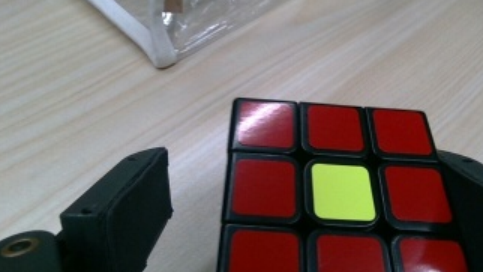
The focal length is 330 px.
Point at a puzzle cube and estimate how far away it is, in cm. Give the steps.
Location: (341, 211)
Edges: (224, 214), (453, 214)
Size in the image = 453 - 224 = 229 px
Real size ≈ 5.0 cm
Distance from the camera = focal length × real size / size in the image = 330 × 5.0 / 229 = 7.2 cm
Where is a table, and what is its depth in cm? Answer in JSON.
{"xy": [60, 120], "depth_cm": 15.3}
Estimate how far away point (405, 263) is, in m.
0.072
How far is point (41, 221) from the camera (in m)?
0.128
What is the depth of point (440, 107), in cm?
17.5
